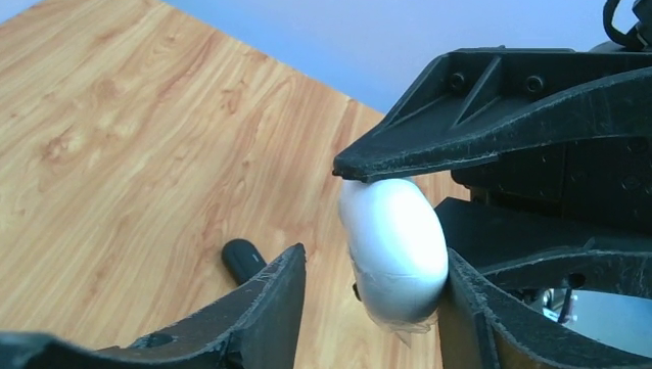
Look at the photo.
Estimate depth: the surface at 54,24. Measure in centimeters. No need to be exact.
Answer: 63 cm
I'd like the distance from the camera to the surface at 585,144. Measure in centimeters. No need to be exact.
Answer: 16 cm
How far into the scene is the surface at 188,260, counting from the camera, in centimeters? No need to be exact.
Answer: 48 cm
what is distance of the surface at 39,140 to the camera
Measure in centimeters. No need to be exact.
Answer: 51 cm
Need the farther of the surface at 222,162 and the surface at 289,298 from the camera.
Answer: the surface at 222,162
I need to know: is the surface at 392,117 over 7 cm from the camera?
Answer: yes
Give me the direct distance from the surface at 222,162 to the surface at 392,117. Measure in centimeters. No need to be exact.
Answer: 46 cm
